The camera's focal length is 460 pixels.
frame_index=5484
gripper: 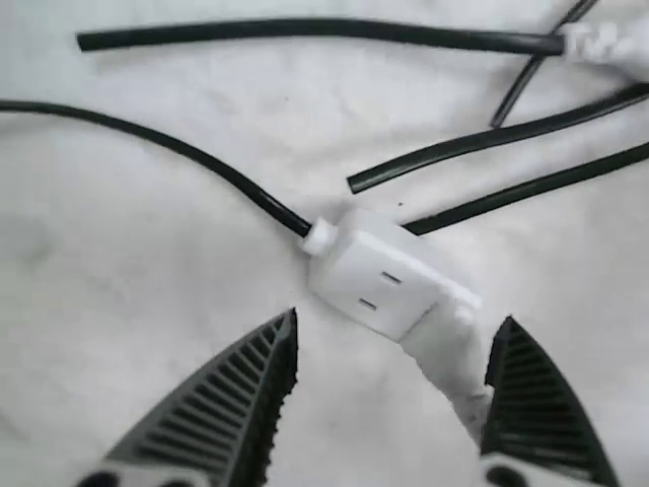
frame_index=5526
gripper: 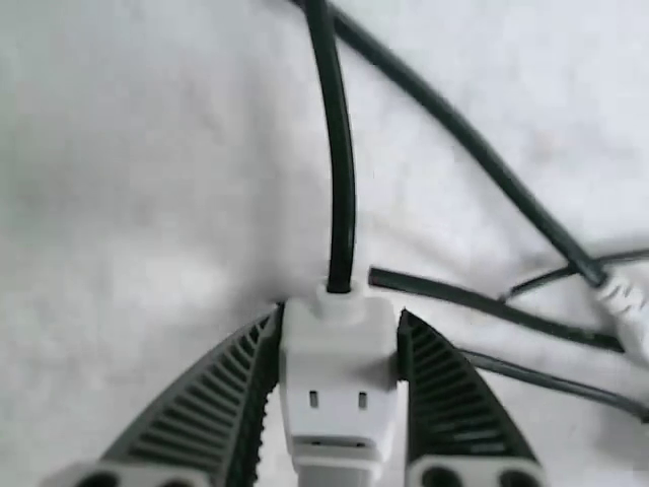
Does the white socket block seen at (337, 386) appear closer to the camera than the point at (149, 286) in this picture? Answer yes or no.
yes
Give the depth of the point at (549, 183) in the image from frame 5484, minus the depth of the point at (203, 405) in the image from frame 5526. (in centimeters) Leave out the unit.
4.6
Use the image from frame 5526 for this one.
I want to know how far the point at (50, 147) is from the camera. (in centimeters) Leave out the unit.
13.9
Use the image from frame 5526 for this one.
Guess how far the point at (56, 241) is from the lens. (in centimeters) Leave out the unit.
15.5
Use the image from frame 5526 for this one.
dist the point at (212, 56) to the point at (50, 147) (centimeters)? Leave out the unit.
5.8
